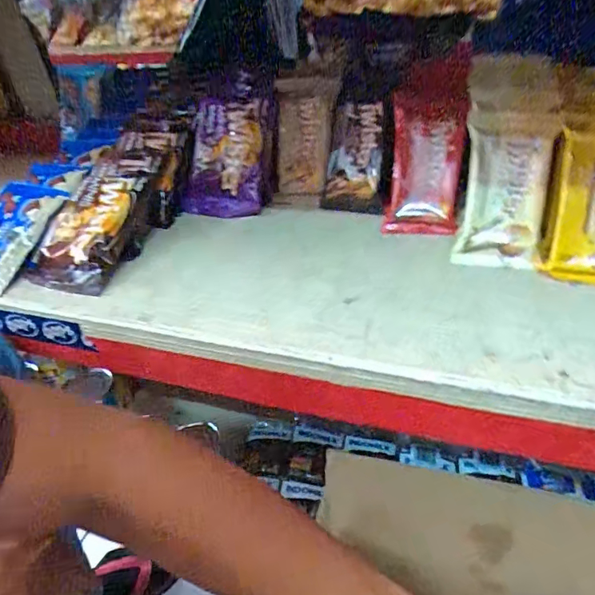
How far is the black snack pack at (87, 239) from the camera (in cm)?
48.6
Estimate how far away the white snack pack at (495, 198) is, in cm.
41.7
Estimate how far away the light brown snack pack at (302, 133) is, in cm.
53.6
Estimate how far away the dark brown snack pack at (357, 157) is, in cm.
50.6
